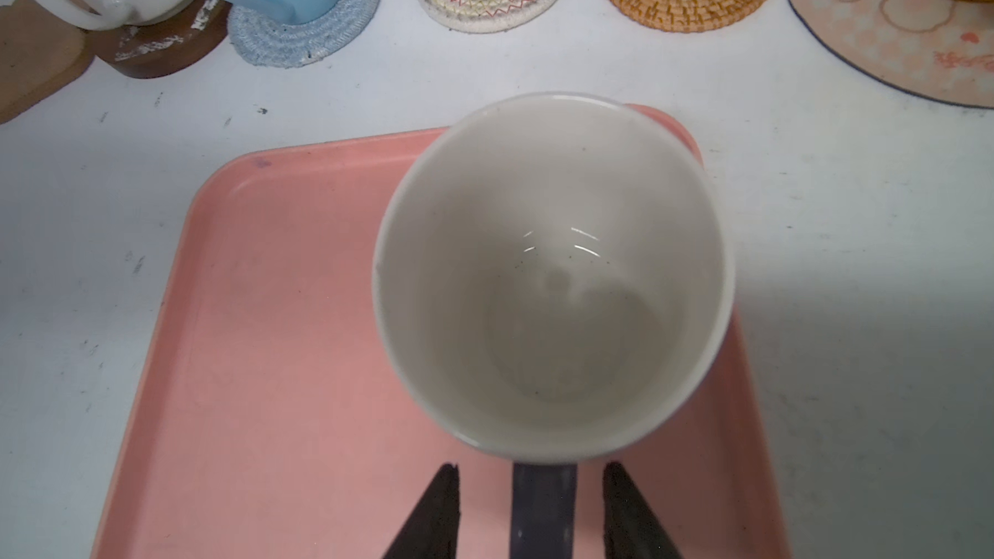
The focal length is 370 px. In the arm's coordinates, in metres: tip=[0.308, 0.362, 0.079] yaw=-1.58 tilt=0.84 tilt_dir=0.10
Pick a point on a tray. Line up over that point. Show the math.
Tray: pixel (282, 456)
Spot straight below the gripper: (526, 480)
Offset right in the picture ≈ -0.119 m
Offset up in the picture ≈ -0.001 m
Picture right, in the arm's axes = (cos(yaw), sin(yaw)) = (cos(-1.58), sin(-1.58)) = (-0.009, -1.000)
Picture up, in the arm's axes = (-sin(yaw), cos(yaw)) = (1.000, -0.009)
Move = offset right × picture right + offset up × picture up = -0.119 × (-0.009, -1.000) + (-0.001) × (1.000, -0.009) = (0.000, 0.119) m
New position = tip + move = (0.308, 0.362) + (0.000, 0.119) = (0.308, 0.481) m
Length of the move = √(0.000² + 0.119²) = 0.119 m
Lined up already (within 0.02 m)? 0.119 ≥ 0.02, so no
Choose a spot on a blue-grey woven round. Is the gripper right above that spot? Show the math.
Blue-grey woven round: pixel (270, 43)
Spot straight below the gripper: (526, 480)
Offset right in the picture ≈ -0.179 m
Offset up in the picture ≈ 0.235 m
Picture right, in the arm's axes = (cos(yaw), sin(yaw)) = (cos(-1.58), sin(-1.58)) = (-0.009, -1.000)
Picture up, in the arm's axes = (-sin(yaw), cos(yaw)) = (1.000, -0.009)
Move = offset right × picture right + offset up × picture up = -0.179 × (-0.009, -1.000) + 0.235 × (1.000, -0.009) = (0.237, 0.177) m
New position = tip + move = (0.308, 0.362) + (0.237, 0.177) = (0.545, 0.539) m
Length of the move = √(0.237² + 0.177²) = 0.296 m
Lined up (within 0.02 m)? 0.296 ≥ 0.02, so no
